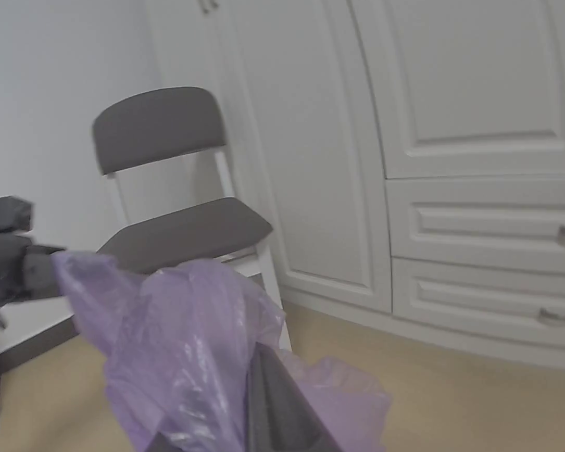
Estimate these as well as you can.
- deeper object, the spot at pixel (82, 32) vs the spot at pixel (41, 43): the spot at pixel (82, 32)
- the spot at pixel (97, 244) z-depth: 90.3 centimetres
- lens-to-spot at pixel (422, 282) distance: 60.4 centimetres
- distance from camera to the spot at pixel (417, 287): 61.6 centimetres
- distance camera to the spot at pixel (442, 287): 57.4 centimetres
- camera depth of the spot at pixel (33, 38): 58.8 centimetres
